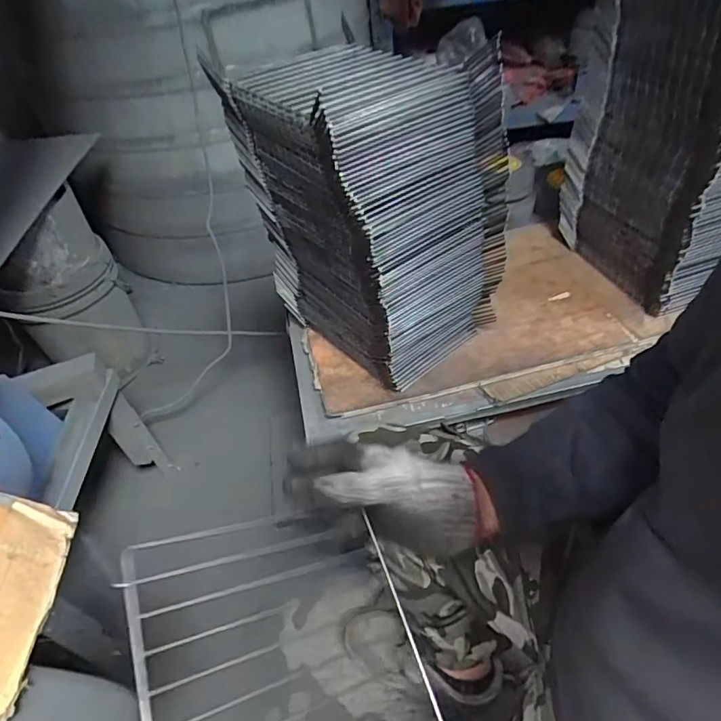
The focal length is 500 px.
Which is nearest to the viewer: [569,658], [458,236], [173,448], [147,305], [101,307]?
[569,658]

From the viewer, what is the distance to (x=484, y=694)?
28.63 inches

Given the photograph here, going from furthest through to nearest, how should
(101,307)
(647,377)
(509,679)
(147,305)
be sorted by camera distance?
(147,305) > (101,307) > (509,679) > (647,377)

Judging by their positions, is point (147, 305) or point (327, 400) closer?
point (327, 400)

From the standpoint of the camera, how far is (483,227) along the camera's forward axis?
66.5cm

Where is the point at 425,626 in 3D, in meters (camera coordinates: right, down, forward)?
(0.090, 0.369, 0.689)

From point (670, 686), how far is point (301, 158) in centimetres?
54.0

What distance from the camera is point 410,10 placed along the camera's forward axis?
2044 mm

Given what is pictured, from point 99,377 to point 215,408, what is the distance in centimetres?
36.0

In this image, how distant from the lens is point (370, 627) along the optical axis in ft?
2.785

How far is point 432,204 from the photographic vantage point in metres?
0.596

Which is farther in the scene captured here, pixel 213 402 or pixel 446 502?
pixel 213 402

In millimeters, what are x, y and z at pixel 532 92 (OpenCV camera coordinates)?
(792, -1236, 2295)

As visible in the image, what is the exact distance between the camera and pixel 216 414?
1323mm

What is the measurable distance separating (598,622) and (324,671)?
754mm

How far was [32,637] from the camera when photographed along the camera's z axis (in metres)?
0.324

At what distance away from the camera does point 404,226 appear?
585mm

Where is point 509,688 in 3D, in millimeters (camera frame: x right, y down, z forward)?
(220, 483, 733)

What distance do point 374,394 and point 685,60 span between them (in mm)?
616

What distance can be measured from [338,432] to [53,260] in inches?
36.02

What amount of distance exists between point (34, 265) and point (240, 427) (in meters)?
0.620

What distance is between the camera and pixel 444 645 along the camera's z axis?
0.691 m

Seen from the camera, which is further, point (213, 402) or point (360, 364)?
point (213, 402)
